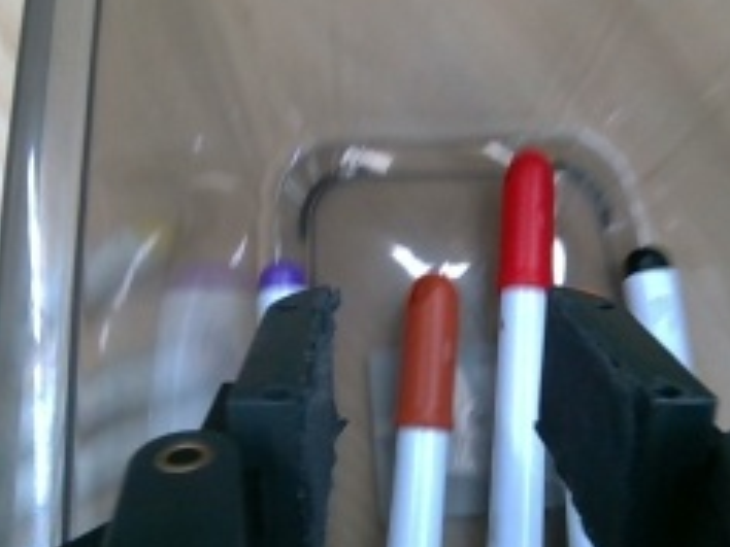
depth from camera for the spot at pixel (487, 94)
No need to be exact.
roughly 235 millimetres
Distance of the spot at pixel (524, 270) from camera < 370 millimetres?
yes
How far back from the lens is the spot at pixel (657, 94)? No need to be exact.
roughly 239 millimetres
I need the actual distance from the spot at pixel (419, 50) to the spot at pixel (524, 270), not the on-screen one. No need to be exact.
roughly 93 millimetres
In this picture, how far from the camera is the spot at pixel (218, 183)? No need to be exact.
roughly 222 millimetres
For this image, determine the depth of the spot at pixel (515, 134). No need to be exact.
roughly 231 millimetres
Depth to the spot at pixel (419, 50), please. No need to be exact.
roughly 239 millimetres
Distance of the spot at pixel (657, 94) relative to the spot at pixel (487, 94)? No need to be exact.
roughly 62 millimetres
